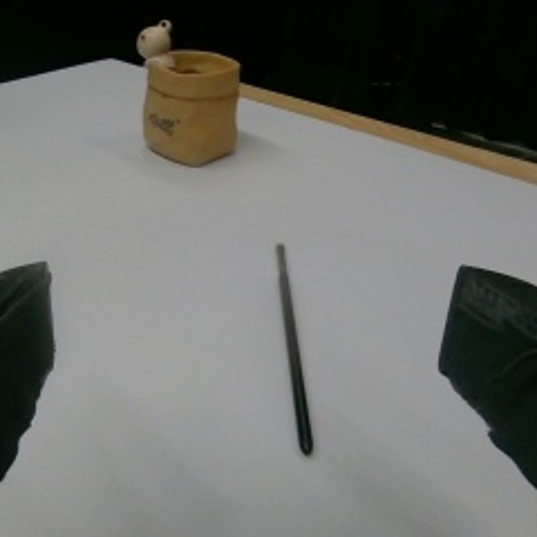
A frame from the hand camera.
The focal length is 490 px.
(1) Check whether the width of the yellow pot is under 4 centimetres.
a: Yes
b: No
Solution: b
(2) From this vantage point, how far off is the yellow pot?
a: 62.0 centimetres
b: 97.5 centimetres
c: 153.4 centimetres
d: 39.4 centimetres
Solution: d
